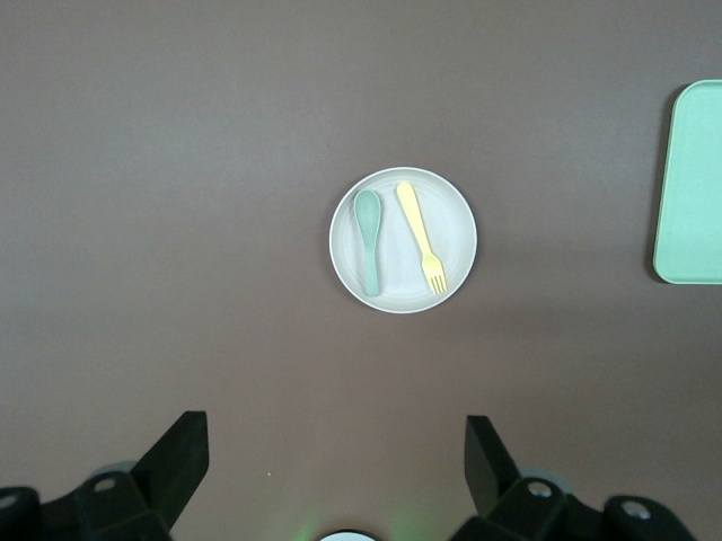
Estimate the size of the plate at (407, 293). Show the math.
Real size: about 20.2 cm
Edges: (329, 240), (476, 240)
Apparent size = 476 - 329 = 147 px
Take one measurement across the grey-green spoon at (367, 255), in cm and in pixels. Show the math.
Real size: about 14.8 cm
Edges: (367, 189), (367, 295)
Apparent size = 295 - 189 = 106 px
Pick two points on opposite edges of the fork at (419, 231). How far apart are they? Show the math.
Real size: about 16.0 cm
Edges: (403, 183), (440, 292)
Apparent size = sqrt((440 - 403)^2 + (292 - 183)^2) = 115 px
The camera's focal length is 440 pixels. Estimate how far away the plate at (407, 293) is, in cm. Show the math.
Depth = focal length * real size / apparent size = 440 * 20.2 / 147 = 60.5 cm
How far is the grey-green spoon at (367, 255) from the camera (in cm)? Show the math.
Depth = focal length * real size / apparent size = 440 * 14.8 / 106 = 61.4 cm
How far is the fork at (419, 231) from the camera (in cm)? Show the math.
Depth = focal length * real size / apparent size = 440 * 16.0 / 115 = 61.2 cm
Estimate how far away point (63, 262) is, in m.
0.64
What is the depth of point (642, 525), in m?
0.09
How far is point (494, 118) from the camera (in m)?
0.58
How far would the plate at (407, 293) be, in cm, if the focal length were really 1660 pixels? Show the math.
Depth = focal length * real size / apparent size = 1660 * 20.2 / 147 = 228.1 cm
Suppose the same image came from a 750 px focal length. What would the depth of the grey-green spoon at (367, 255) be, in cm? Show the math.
Depth = focal length * real size / apparent size = 750 * 14.8 / 106 = 104.7 cm
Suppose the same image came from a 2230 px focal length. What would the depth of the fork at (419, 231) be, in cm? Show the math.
Depth = focal length * real size / apparent size = 2230 * 16.0 / 115 = 310.3 cm
